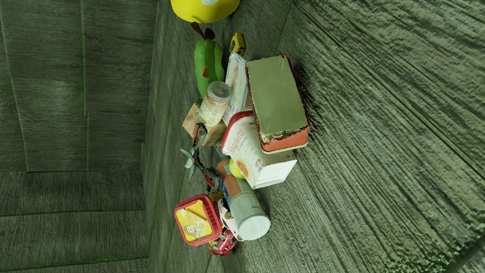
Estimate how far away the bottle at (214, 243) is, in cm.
99.2
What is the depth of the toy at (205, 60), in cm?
102.2
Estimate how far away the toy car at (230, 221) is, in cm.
83.9
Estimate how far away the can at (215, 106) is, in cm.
83.2
